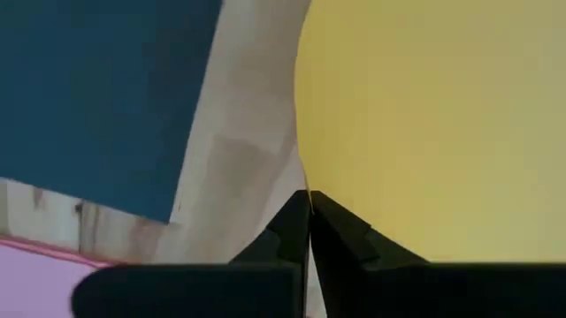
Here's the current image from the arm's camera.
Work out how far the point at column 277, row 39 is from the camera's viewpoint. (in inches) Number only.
6.2

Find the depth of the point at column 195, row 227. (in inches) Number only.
8.4

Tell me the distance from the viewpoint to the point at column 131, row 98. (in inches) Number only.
6.8

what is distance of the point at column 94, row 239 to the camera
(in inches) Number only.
8.6

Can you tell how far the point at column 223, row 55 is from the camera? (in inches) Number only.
6.4

